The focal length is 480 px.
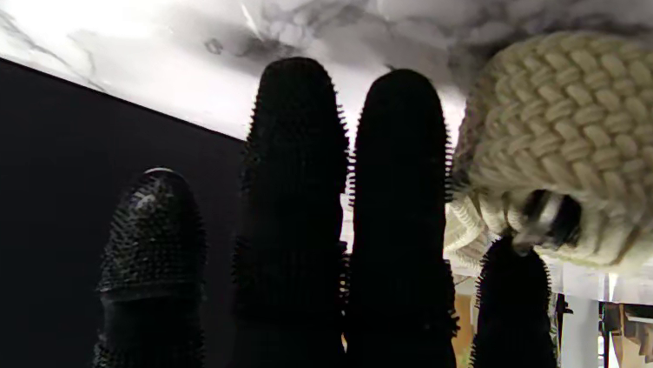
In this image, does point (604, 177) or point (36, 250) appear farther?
point (36, 250)

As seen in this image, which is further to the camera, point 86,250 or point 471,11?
point 86,250

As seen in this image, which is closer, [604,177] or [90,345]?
[604,177]

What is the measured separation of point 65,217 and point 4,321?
34mm

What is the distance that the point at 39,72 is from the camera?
0.16 meters

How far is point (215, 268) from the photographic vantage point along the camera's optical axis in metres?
0.19

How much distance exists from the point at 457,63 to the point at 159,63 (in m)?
0.09

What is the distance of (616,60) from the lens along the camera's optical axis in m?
0.07

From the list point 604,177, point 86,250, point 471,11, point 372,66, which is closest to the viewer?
point 604,177

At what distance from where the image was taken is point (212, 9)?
0.361ft

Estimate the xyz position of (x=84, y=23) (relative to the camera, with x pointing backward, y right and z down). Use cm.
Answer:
(-12.7, -6.1, -4.1)

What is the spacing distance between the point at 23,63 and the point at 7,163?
0.105 feet

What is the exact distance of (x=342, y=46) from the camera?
11.6 centimetres

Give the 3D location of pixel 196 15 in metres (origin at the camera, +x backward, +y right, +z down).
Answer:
(-0.114, -0.030, -0.039)

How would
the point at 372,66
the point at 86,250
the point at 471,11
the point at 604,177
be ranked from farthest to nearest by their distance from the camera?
the point at 86,250
the point at 372,66
the point at 471,11
the point at 604,177

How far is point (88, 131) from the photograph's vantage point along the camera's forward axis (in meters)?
0.17

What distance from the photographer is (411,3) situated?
9.5 centimetres

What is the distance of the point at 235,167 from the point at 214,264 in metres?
0.04

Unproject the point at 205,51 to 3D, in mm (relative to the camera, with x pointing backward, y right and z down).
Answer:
(-131, -32, -35)

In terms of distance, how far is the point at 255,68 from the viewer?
13.5 centimetres

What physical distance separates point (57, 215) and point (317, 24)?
110 millimetres

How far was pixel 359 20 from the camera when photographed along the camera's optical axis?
104 millimetres

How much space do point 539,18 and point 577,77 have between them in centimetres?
2.4
